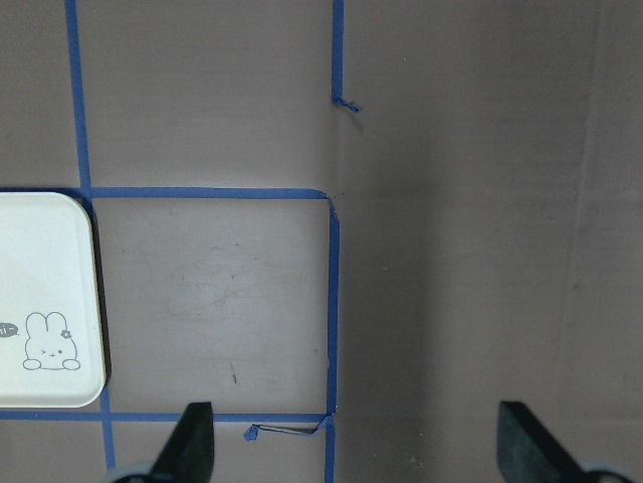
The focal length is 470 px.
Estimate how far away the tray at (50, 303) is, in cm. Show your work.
Actual size: about 23.3 cm
Opposite edges: (55, 189), (55, 408)
Size in pixels = 408 - 189 = 219 px
Distance = focal length * actual size / size in pixels = 470 * 23.3 / 219 = 50.0 cm
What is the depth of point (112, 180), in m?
0.448
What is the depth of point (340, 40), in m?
0.423
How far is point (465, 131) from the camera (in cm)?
44.0
